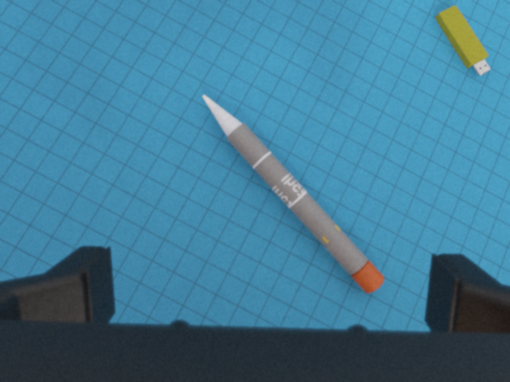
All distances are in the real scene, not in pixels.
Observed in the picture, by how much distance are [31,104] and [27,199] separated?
0.149 ft

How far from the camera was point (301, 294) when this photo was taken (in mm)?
213

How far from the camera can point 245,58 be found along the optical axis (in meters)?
0.23

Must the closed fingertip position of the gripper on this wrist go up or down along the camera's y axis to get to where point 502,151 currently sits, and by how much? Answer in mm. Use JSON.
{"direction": "up", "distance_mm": 50}

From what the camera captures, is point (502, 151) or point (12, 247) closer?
point (12, 247)

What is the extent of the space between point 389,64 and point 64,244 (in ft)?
0.62

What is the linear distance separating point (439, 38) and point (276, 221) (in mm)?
139

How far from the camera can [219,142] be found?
0.22 metres

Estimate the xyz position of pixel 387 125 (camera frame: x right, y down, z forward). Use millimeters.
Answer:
(69, -34, 236)

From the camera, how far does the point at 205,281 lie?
0.683ft

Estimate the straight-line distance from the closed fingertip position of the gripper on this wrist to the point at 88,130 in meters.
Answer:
0.13

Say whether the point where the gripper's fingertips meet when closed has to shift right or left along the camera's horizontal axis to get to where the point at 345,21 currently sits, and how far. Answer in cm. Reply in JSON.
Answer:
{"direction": "right", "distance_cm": 4.5}

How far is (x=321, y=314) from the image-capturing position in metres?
0.21

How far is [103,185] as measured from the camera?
8.27 inches

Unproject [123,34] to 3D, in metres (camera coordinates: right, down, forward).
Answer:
(-0.066, -0.078, 0.225)

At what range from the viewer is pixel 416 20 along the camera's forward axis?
25.0 centimetres

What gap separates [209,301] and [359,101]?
127 millimetres

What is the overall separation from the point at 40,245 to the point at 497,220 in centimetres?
22.4

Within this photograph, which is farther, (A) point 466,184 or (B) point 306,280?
(A) point 466,184

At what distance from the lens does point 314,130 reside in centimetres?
23.0

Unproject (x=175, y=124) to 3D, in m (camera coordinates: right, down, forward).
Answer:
(-0.039, -0.033, 0.220)

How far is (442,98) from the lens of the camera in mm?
243

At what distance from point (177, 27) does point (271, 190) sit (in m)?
0.10

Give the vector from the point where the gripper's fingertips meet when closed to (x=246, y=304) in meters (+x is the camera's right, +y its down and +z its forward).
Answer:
(-0.008, 0.024, 0.070)
